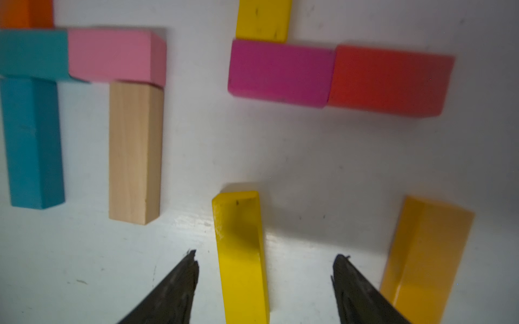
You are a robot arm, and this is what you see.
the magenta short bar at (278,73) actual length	6 centimeters
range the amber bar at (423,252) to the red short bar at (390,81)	9 centimeters
